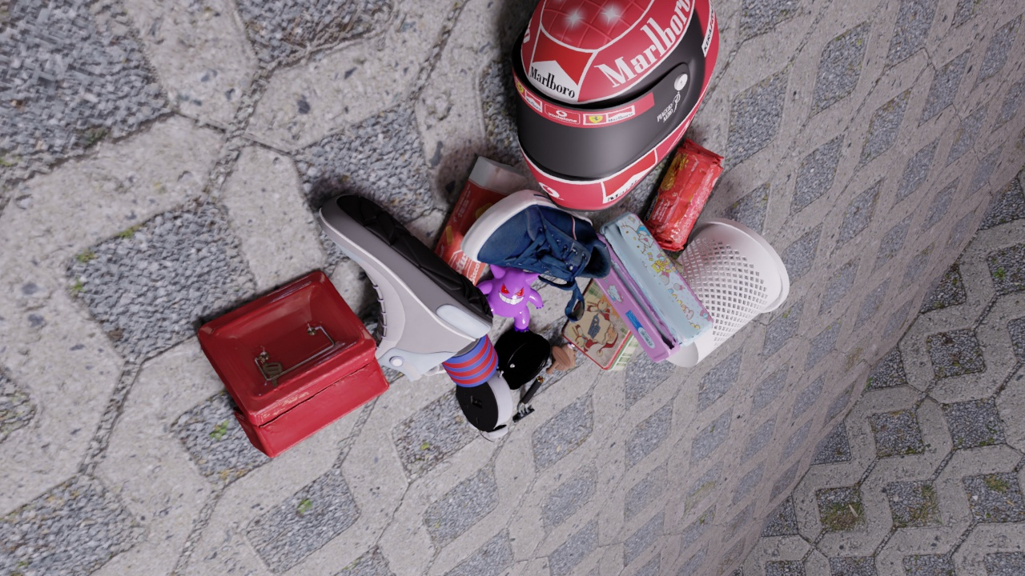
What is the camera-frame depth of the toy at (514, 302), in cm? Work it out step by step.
Edge pixels: (490, 268), (543, 304)
Actual span parallel to the image plane ≈ 9.1 cm
Span in the image = sqrt((543 - 490)^2 + (304 - 268)^2) = 64 px
Focal length ≈ 730 px
Distance = focal length * actual span / span in the image = 730 * 9.1 / 64 = 103.8 cm
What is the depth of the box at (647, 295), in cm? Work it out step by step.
Edge pixels: (602, 225), (688, 345)
Actual span parallel to the image plane ≈ 21.9 cm
Span in the image = sqrt((688 - 602)^2 + (345 - 225)^2) = 148 px
Distance = focal length * actual span / span in the image = 730 * 21.9 / 148 = 108.0 cm
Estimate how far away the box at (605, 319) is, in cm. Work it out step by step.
Edge pixels: (596, 279), (656, 361)
Actual span parallel to the image plane ≈ 16.3 cm
Span in the image = sqrt((656 - 596)^2 + (361 - 279)^2) = 102 px
Distance = focal length * actual span / span in the image = 730 * 16.3 / 102 = 116.7 cm
